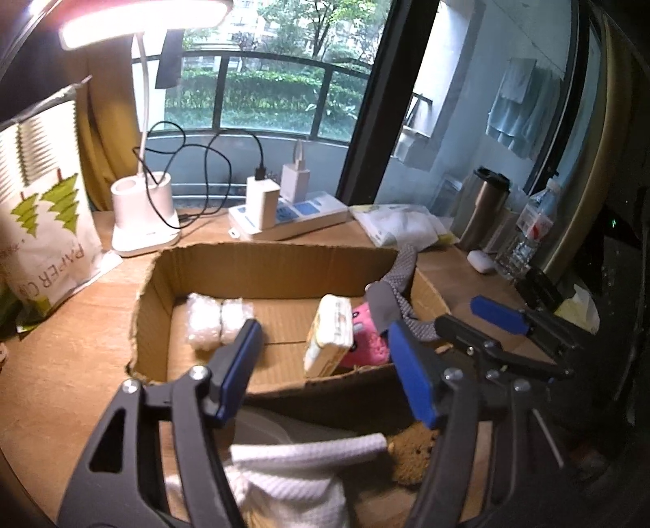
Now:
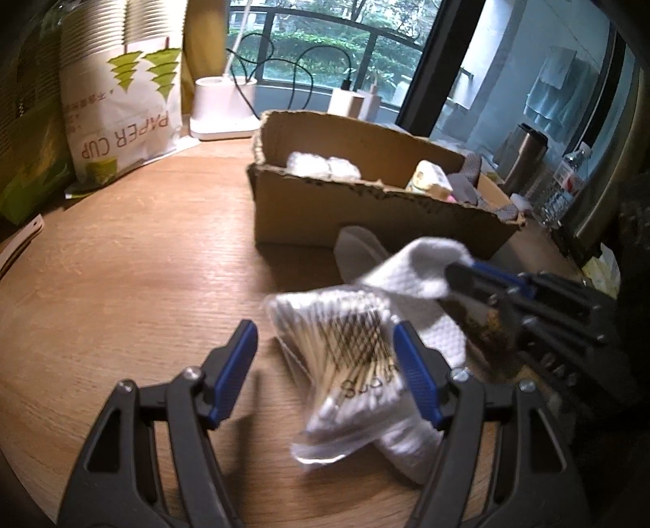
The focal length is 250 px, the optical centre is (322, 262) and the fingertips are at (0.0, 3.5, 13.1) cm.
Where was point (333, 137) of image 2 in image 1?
[233, 267]
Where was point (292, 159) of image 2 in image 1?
[190, 304]
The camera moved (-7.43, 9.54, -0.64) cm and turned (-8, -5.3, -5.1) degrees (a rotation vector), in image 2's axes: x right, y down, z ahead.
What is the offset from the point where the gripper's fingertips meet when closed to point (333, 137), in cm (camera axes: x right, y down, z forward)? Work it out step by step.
In image 1: (233, 267)
Lens distortion: too large to triangulate
Estimated depth: about 23.9 cm
Right of the camera: about 1.1 cm
Down from the camera: about -13.1 cm
From the fingertips = (right, down, depth) - fingertips = (1.1, -13.1, 23.9) - (0.0, 3.5, 13.1) = (1.1, -16.6, 10.8) cm
Between the fingers? no
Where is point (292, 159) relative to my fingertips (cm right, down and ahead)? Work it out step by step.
In image 1: (190, 304)
Lens distortion: too large to triangulate
Estimated depth: about 21.3 cm
Right of the camera: about -2.8 cm
Down from the camera: about -9.3 cm
From the fingertips = (right, down, depth) - fingertips = (-2.8, -9.3, 21.3) - (0.0, 3.5, 13.1) = (-2.8, -12.8, 8.2) cm
Between the fingers? no
